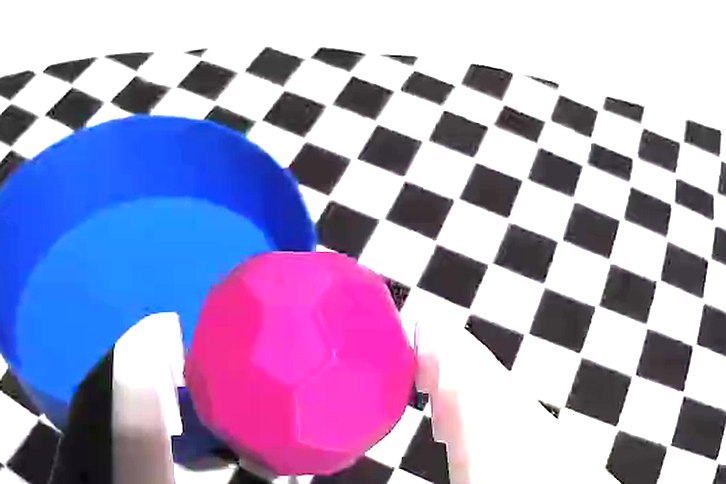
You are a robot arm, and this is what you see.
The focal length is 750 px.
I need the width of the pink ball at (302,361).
38 mm
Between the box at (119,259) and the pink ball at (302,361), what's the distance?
149 mm
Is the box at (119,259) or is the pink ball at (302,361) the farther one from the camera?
the box
